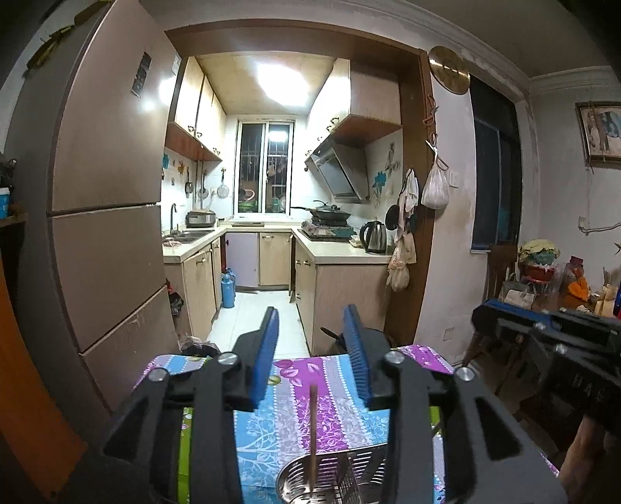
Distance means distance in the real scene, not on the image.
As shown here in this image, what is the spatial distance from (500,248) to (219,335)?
2.300m

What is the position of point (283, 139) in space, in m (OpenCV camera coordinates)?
(-0.397, -1.644, 3.046)

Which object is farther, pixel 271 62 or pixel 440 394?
pixel 271 62

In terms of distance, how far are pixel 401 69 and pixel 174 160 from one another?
227.2 centimetres

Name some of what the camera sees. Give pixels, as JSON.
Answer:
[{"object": "wooden chopstick", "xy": [313, 434]}, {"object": "perforated steel utensil holder", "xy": [334, 479]}]

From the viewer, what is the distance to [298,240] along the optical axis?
210.9cm

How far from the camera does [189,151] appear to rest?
6.903 feet

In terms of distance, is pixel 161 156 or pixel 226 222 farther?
pixel 226 222

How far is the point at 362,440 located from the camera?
12.36 inches

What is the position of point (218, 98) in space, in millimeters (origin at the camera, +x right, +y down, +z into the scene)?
(-1057, -1797, 2116)

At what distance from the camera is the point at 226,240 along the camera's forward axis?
8.734 feet

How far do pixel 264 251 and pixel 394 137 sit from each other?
73.88 inches

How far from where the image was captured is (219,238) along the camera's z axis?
232.2 centimetres

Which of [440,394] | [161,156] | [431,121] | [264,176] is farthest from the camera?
[264,176]

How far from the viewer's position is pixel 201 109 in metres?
1.658

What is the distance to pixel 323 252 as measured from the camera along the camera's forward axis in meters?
1.504

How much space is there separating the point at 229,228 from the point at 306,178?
4.055 feet

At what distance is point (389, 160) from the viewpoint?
1.547 metres
